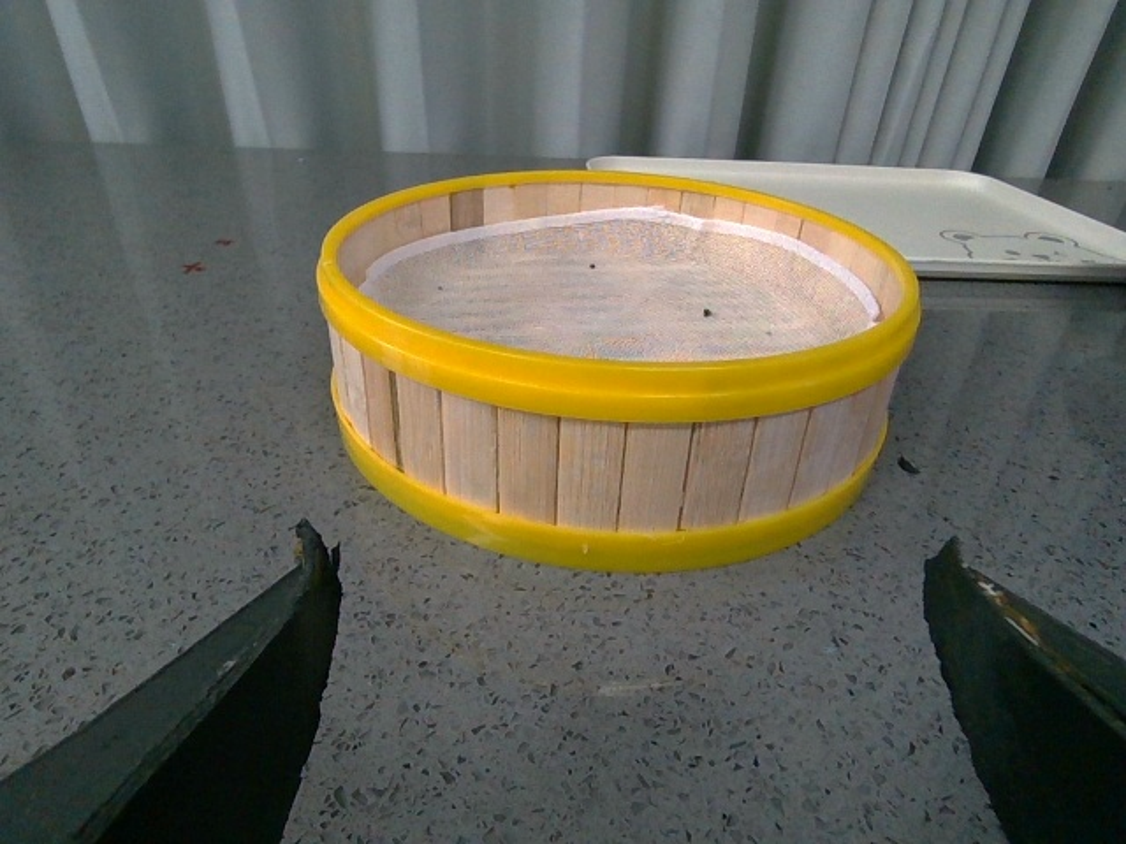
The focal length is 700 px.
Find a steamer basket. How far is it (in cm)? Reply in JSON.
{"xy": [549, 458], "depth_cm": 19.2}
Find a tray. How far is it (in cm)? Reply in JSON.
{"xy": [1052, 245], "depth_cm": 52.6}
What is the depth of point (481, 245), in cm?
34.8
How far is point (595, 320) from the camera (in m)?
0.294
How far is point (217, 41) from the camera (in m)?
0.651
